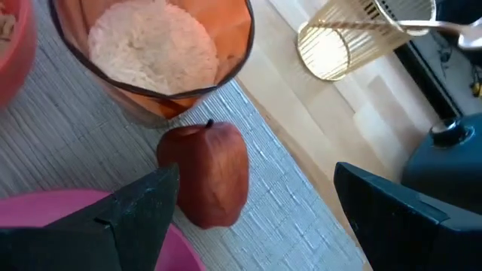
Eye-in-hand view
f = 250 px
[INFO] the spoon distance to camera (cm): 14.6
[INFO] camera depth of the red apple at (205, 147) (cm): 15.5
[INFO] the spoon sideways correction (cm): right 12.7
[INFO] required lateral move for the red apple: left
